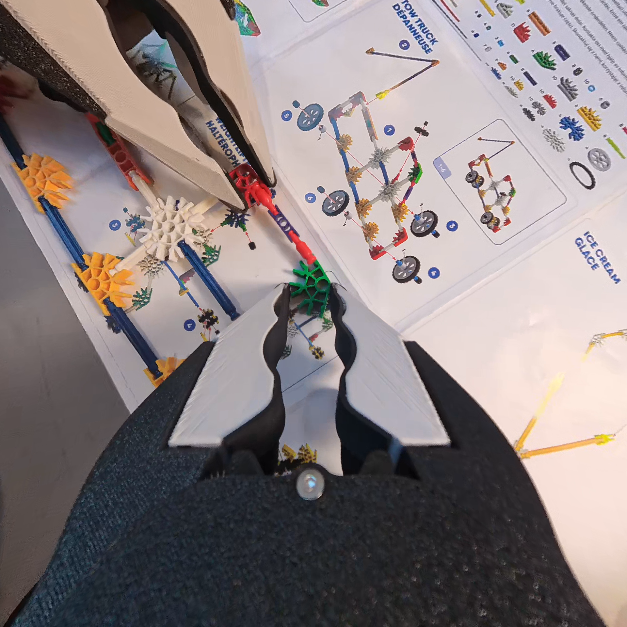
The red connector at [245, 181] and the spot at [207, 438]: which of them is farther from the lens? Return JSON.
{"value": "red connector at [245, 181]"}
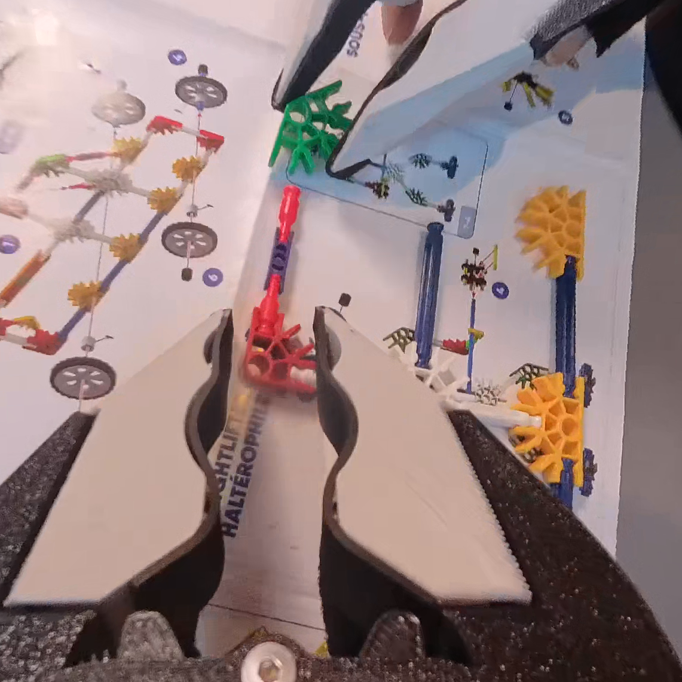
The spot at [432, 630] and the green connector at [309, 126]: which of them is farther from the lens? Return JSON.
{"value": "green connector at [309, 126]"}
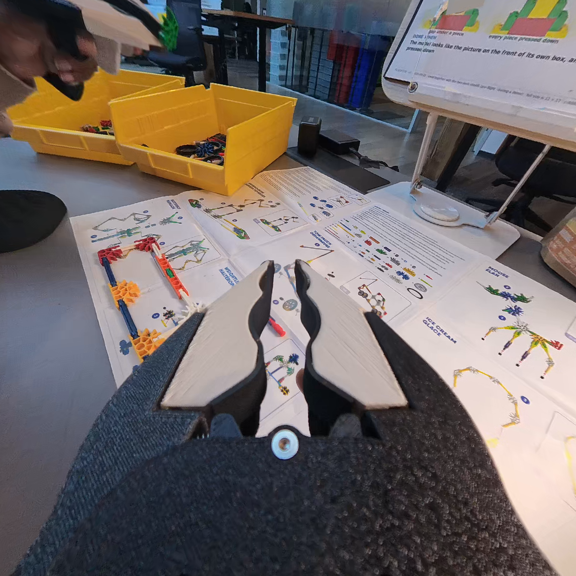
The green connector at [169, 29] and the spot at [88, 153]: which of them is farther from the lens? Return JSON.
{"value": "spot at [88, 153]"}
